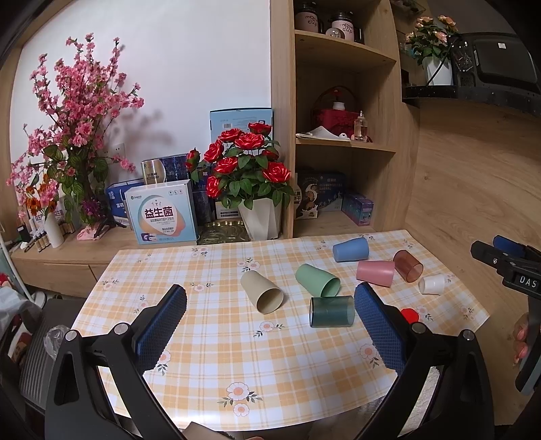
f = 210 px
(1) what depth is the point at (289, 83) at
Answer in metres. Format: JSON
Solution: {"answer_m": 0.529}
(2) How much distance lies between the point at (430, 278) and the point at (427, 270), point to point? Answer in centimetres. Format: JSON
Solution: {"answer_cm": 14.1}
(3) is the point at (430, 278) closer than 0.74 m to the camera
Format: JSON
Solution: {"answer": true}
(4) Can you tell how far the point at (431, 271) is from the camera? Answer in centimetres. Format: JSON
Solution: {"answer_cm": 54.2}
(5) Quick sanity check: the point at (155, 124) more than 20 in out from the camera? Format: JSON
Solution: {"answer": true}
